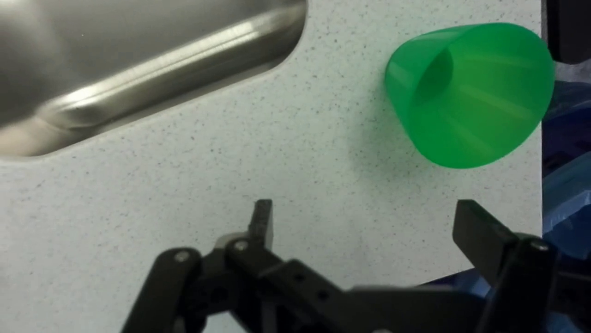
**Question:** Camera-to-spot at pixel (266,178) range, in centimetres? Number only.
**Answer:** 27.7

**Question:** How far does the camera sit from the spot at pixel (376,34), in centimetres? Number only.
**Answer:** 23.5

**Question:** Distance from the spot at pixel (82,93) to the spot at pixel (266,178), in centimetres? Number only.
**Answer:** 23.7

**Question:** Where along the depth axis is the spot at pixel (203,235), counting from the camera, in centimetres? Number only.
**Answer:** 29.6

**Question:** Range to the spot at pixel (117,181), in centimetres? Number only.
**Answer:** 26.6

